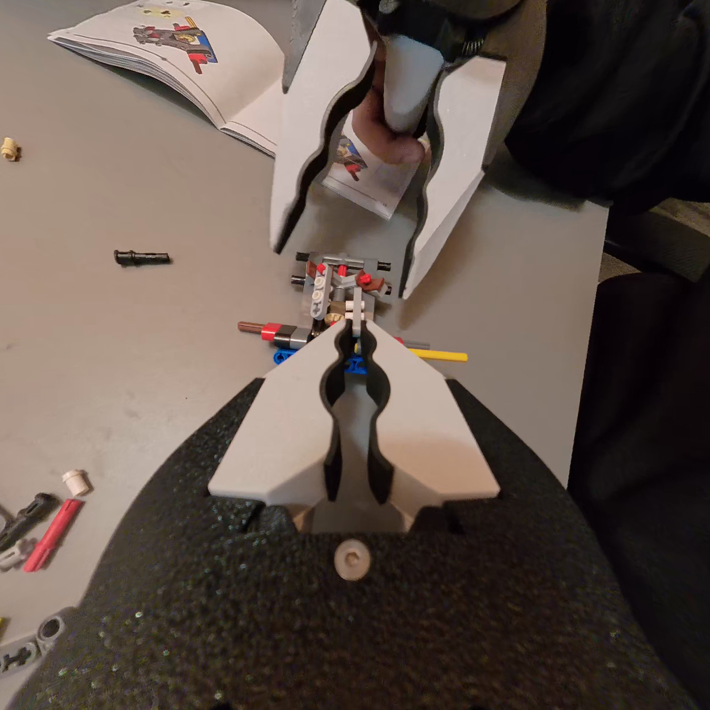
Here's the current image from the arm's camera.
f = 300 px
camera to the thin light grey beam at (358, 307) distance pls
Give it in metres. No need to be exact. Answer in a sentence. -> Measured from the camera, the thin light grey beam at (358, 307) is 0.15 metres away.
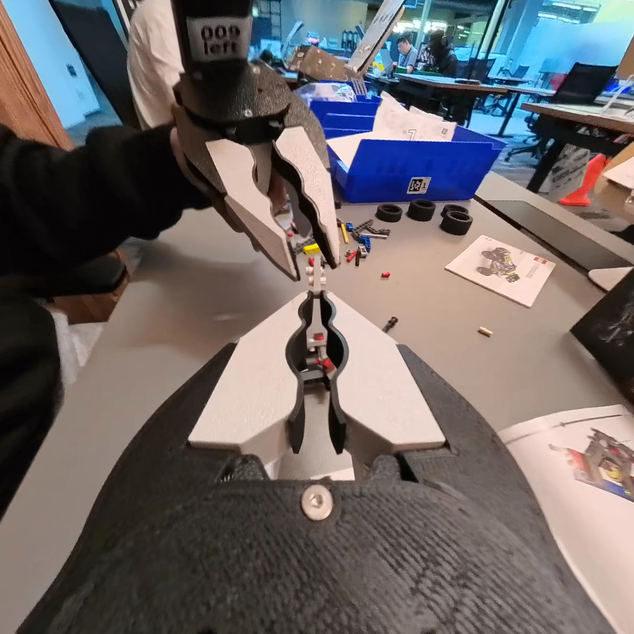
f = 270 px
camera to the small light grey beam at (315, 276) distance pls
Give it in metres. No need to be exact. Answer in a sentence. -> Measured from the camera, the small light grey beam at (315, 276) is 0.15 metres away.
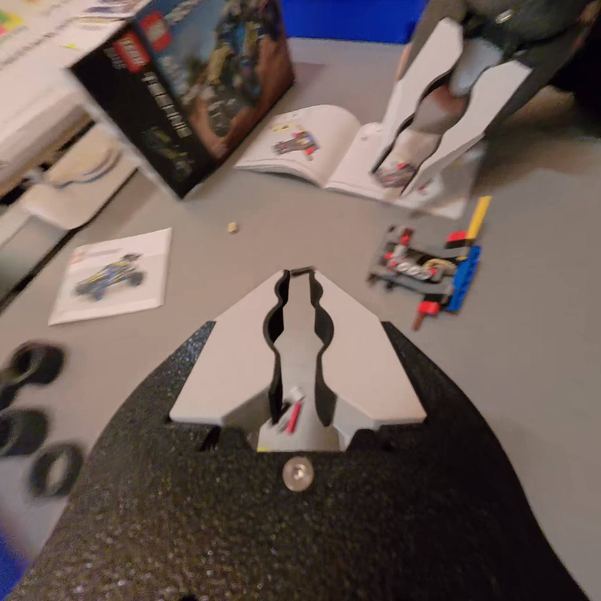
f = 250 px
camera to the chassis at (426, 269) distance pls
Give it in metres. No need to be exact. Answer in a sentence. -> Measured from the camera, the chassis at (426, 269) is 0.19 metres away.
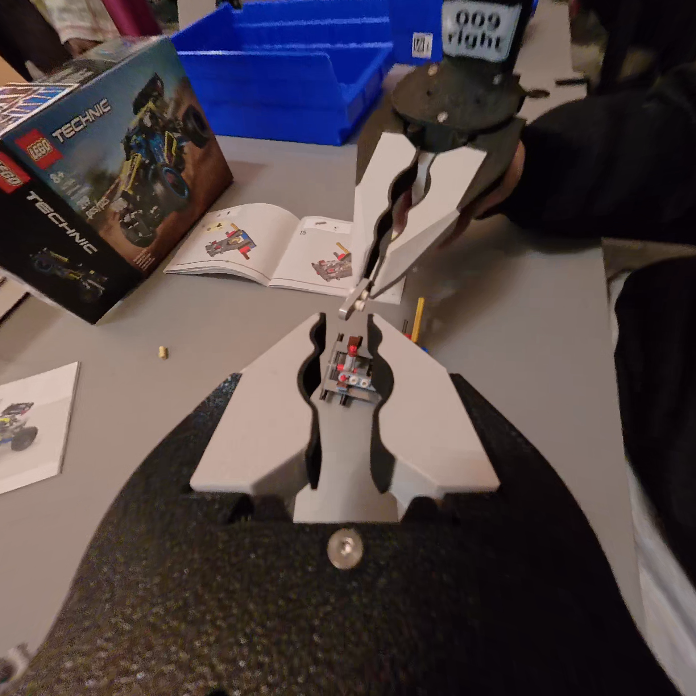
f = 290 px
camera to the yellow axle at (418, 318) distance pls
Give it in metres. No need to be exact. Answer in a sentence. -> Measured from the camera, the yellow axle at (418, 318) is 0.23 metres away.
